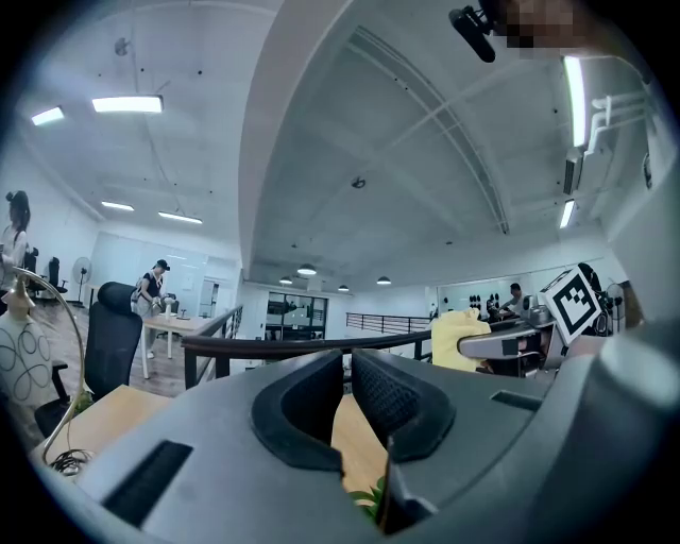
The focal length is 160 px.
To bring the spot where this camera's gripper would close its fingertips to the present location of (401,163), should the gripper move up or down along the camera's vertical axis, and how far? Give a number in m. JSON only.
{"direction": "up", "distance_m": 1.814}

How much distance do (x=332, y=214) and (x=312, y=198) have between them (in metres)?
0.652

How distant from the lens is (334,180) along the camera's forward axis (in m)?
2.740

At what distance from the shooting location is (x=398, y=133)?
5.782 feet

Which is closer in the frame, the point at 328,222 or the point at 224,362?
the point at 224,362

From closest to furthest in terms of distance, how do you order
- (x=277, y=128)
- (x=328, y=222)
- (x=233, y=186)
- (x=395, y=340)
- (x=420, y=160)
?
(x=277, y=128), (x=395, y=340), (x=420, y=160), (x=233, y=186), (x=328, y=222)

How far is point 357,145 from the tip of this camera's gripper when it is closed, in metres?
2.727

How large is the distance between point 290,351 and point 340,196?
3103mm

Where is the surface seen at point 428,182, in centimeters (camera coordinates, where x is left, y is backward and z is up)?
(-158.6, -254.4, 164.5)

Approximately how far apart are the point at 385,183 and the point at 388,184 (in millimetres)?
70

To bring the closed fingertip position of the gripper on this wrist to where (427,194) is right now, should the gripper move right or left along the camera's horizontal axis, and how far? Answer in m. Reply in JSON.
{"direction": "right", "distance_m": 1.706}

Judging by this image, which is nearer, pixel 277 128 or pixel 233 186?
pixel 277 128

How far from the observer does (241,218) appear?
1702 mm

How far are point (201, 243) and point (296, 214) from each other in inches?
116.85

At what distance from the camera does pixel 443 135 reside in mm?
1624

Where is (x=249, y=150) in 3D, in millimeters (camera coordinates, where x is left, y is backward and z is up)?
(626, -840, 813)

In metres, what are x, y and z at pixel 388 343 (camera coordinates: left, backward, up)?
(-0.310, -1.018, -0.493)

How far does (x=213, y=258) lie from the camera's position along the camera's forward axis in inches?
153.92

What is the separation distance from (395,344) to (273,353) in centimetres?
82.3

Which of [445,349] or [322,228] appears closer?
[445,349]

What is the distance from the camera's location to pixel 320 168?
2.488 m

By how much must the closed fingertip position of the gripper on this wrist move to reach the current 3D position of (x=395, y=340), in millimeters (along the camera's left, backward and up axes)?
(-369, -952, -440)

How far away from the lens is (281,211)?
11.983ft

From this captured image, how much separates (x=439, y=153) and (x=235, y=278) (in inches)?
217.34

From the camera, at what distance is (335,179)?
2.714 m

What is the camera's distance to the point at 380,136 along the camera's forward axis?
185.5 cm

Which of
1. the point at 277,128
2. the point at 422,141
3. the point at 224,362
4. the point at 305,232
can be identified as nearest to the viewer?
the point at 224,362
